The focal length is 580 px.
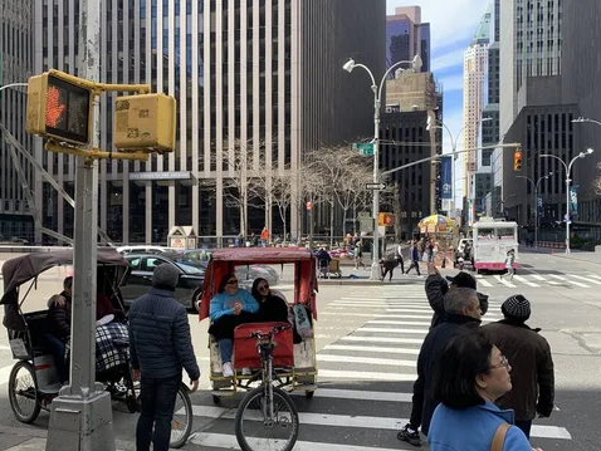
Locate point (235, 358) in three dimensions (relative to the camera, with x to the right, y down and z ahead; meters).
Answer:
(-0.75, 1.53, 6.64)

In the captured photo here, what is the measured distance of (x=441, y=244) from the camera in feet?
128

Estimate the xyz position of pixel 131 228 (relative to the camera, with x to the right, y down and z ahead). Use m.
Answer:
(-21.08, 0.32, 72.08)

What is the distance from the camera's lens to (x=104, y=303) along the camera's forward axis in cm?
740

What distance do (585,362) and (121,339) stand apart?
757 cm

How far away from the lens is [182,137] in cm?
6911

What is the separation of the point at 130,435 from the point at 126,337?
1.07m

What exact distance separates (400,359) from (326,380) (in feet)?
6.15

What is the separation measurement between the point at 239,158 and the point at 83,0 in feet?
192

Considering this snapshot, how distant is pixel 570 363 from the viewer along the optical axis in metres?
9.63

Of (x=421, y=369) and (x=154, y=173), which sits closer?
(x=421, y=369)

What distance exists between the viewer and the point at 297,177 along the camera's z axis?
2194 inches

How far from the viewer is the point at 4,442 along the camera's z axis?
562 cm

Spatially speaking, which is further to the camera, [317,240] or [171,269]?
[317,240]

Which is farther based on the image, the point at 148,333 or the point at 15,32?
the point at 15,32

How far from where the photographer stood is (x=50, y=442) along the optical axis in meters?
4.70

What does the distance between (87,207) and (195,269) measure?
41.2 ft

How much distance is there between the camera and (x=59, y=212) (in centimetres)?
7270

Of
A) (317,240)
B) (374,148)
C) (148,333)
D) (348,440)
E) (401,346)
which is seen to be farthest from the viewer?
(317,240)

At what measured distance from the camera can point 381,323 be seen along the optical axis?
1392 cm

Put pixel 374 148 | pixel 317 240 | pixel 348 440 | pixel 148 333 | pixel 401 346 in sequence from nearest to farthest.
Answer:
pixel 148 333, pixel 348 440, pixel 401 346, pixel 374 148, pixel 317 240

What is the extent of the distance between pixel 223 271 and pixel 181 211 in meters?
64.5

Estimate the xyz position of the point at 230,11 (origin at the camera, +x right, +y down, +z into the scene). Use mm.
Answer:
(-8160, -24975, 67801)
